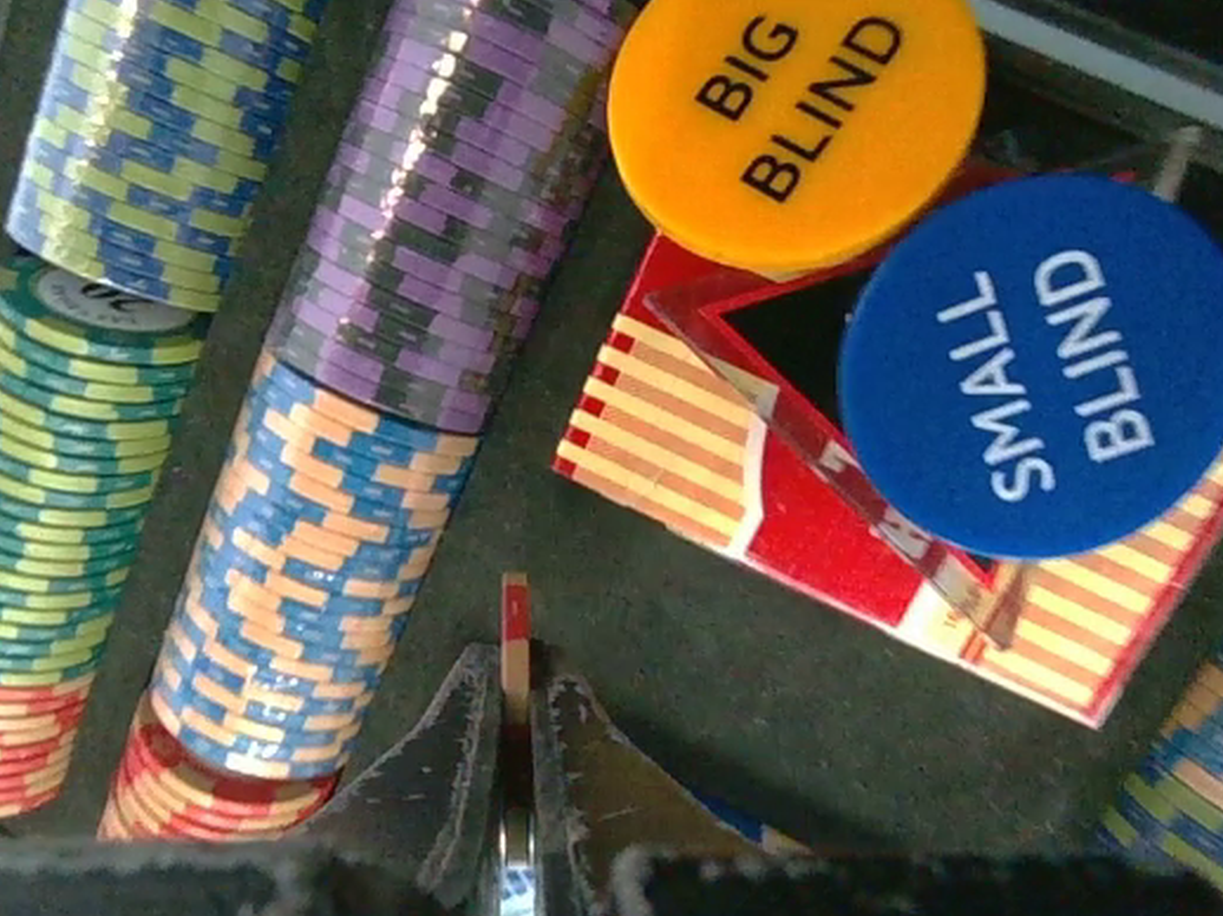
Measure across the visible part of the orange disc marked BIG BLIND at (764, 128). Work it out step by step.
True span ≈ 4.7 cm
Edges: (607, 128), (976, 128)
Span in pixels = 976 − 607 = 369 px
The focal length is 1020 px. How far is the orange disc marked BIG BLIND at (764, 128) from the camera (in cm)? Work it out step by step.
Distance = focal length × true span / span in pixels = 1020 × 4.7 / 369 = 13.0 cm
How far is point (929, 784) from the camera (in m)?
0.164
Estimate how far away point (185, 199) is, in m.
0.159
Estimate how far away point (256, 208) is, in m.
0.167
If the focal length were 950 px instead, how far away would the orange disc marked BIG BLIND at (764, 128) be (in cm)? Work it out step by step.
Distance = focal length × true span / span in pixels = 950 × 4.7 / 369 = 12.1 cm
